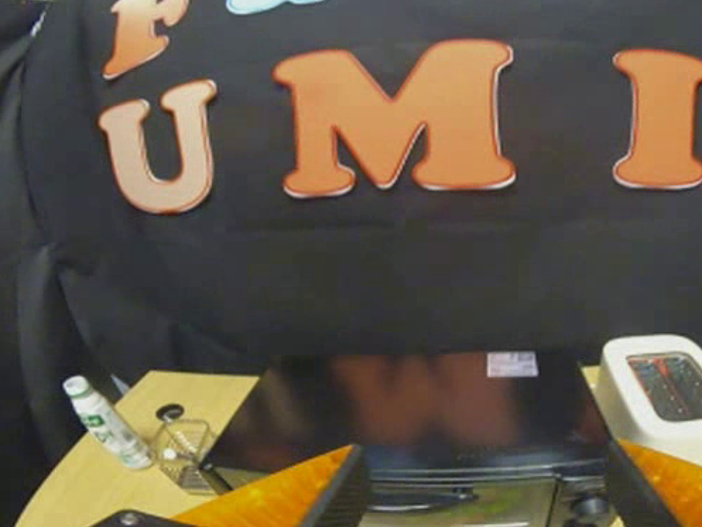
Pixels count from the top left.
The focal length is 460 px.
sensor-to-point (688, 190) distance: 551 millimetres
distance camera to the white toaster seen at (674, 393): 373 millimetres
measured depth of the shut toaster oven seen at (431, 444): 356 millimetres
z offset point (377, 344) from point (370, 71): 139 millimetres
